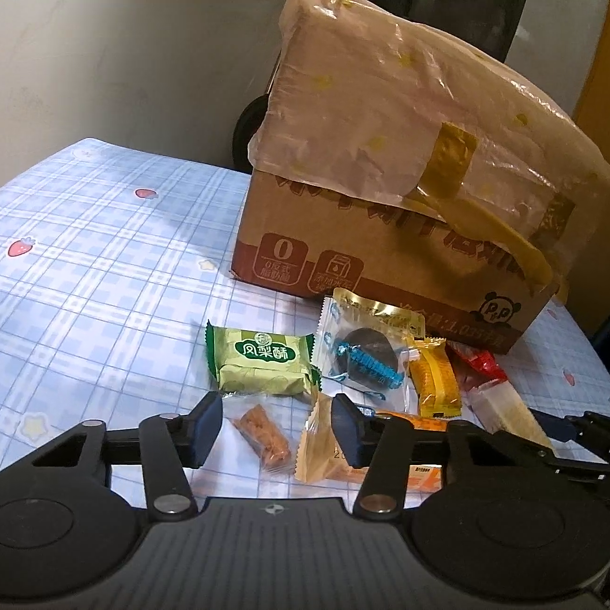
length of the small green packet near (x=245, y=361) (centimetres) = 6.9
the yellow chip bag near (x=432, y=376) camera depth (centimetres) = 24.2
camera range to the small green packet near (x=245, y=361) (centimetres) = 20.6
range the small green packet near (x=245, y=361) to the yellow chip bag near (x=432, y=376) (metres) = 0.142
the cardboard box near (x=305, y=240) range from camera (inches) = 9.9
